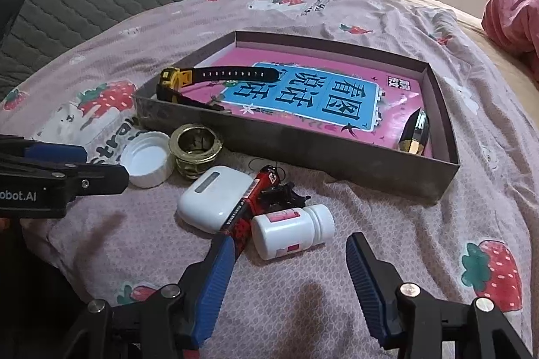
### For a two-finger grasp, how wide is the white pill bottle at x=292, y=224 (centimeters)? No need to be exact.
3 centimeters

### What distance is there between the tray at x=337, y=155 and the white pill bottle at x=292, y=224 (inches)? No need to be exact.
3 inches

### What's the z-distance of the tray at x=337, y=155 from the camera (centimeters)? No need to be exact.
19 centimeters

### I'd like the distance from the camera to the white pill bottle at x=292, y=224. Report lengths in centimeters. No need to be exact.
15 centimeters

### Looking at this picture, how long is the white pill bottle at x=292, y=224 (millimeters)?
50 millimeters

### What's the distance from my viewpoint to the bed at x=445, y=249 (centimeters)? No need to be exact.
16 centimeters

